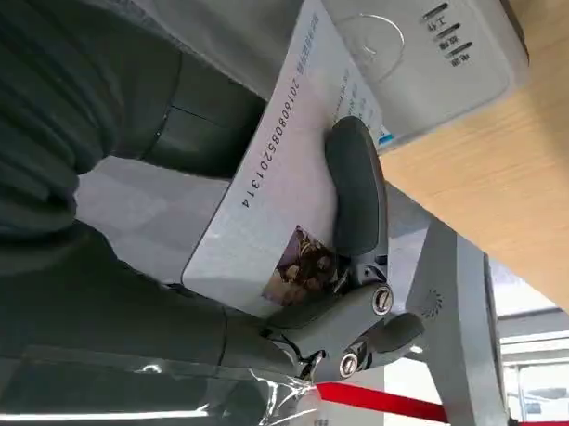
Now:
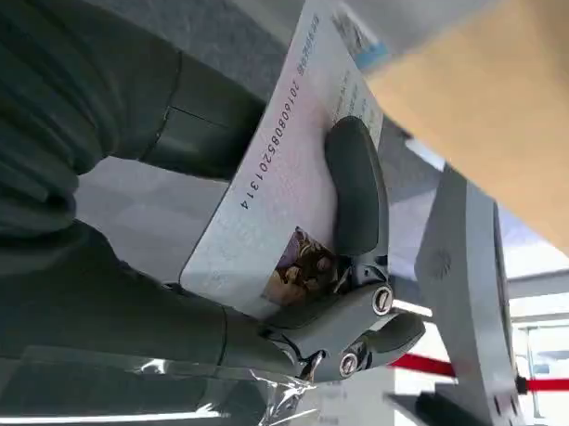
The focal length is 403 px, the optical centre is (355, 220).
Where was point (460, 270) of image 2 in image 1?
[451, 309]
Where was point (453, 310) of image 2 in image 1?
[444, 348]
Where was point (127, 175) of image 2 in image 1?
[118, 206]
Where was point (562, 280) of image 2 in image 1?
[552, 317]
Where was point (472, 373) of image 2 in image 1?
[464, 413]
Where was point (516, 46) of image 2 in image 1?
[511, 127]
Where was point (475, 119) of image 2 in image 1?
[471, 186]
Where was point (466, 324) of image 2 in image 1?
[457, 365]
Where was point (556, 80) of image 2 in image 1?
[547, 155]
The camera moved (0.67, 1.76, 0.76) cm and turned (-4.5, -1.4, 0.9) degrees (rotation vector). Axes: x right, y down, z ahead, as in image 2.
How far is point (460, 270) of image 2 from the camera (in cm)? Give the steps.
Same point in image 1: (451, 309)
Lens distortion: small
With the camera's turn undone = (451, 309) rotated by (4.5, 1.4, -0.9) degrees = (461, 275)
Parallax in y = 275 - 270 = 5 px, too small to triangulate
Estimated depth ≈ 119.6 cm
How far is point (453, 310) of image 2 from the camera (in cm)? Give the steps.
Same point in image 1: (444, 348)
Lens distortion: small
With the camera's turn undone = (444, 348) rotated by (4.5, 1.4, -0.9) degrees = (454, 313)
Parallax in y = 313 - 310 = 3 px, too small to triangulate
Estimated depth ≈ 117.1 cm
